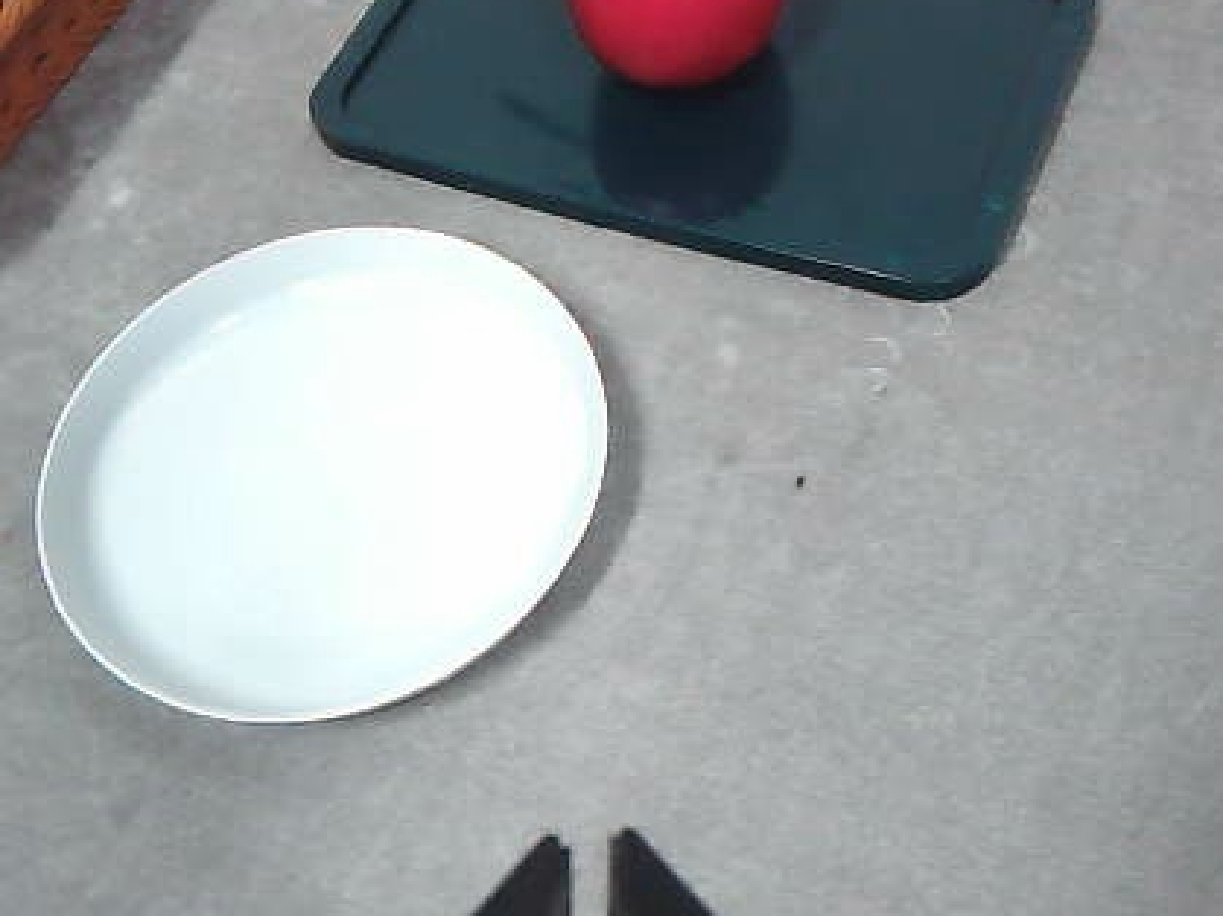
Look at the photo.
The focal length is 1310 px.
Question: Looking at this image, is the white plate seen at (322,471) narrow enough for a gripper whose fingers open to 300 mm?
Answer: yes

Question: Versus the white plate seen at (322,471), is the tray seen at (882,141) further right or further left in the image?
Answer: right

Question: If the tray seen at (882,141) were slid to the white plate seen at (322,471), which way would it move in the image, down or up?
Answer: down

